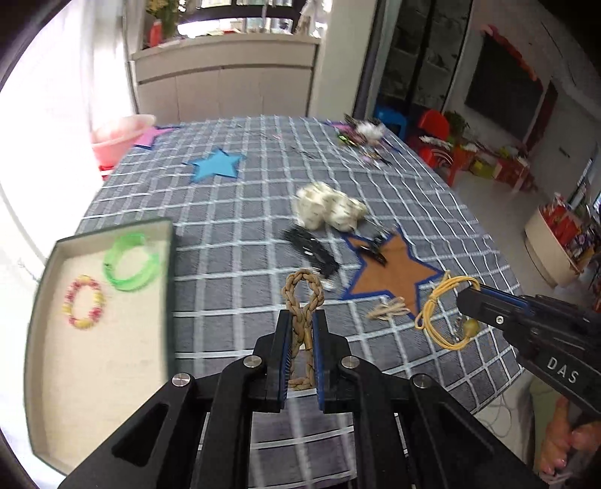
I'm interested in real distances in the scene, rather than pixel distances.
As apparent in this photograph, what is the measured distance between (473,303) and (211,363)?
217 millimetres

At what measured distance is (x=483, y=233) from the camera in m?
0.368

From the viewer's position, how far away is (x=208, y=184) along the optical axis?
0.340 meters

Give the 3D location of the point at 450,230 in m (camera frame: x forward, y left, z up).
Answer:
(0.354, -0.264, 0.049)

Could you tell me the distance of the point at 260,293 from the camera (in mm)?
234

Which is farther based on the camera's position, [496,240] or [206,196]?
[496,240]

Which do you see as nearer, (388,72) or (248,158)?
(248,158)

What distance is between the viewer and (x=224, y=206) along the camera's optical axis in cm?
31.0

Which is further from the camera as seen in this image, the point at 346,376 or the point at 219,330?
the point at 219,330

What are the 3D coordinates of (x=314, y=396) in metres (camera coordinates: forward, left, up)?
(0.175, -0.010, -0.120)

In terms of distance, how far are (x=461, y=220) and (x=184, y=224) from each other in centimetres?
49.3

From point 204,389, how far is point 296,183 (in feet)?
1.126

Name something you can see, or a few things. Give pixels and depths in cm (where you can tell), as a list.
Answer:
- pink basin [117,135]
- yellow cord bracelet [435,314]
- tan tassel [388,310]: 23.7 cm
- tan braided bracelet [302,295]
- dark-rimmed tray [169,286]: 19.8 cm
- pink-and-yellow beaded bracelet [84,302]

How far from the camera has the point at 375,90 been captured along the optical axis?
46.83 inches

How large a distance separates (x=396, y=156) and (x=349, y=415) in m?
0.567

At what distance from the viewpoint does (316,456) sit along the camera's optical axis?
0.140m

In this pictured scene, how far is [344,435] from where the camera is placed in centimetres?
15.5

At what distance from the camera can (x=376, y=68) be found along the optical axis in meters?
1.053
